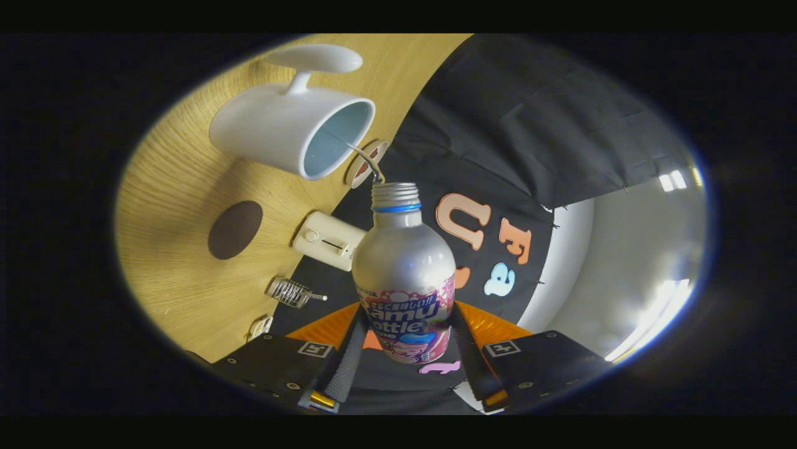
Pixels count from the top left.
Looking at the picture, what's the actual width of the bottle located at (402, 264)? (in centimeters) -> 6.1 centimeters
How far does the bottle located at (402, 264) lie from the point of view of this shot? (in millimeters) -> 103 millimeters
